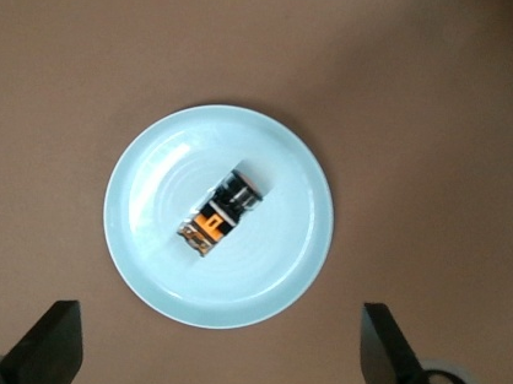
How far is it, along the gripper's heading, from the fingertips to the blue plate at 260,269?
Answer: 23 cm
In this picture, the blue plate at 260,269 is left of the gripper or right?
Answer: right
